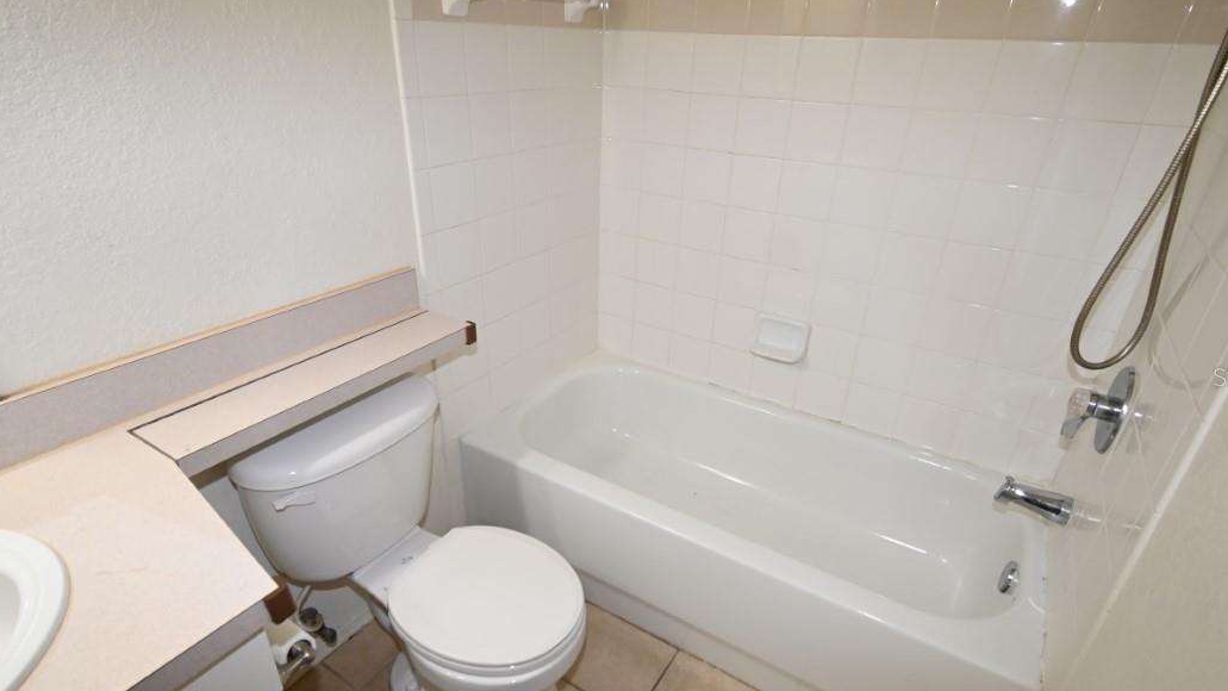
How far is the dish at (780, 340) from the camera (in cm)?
194.4
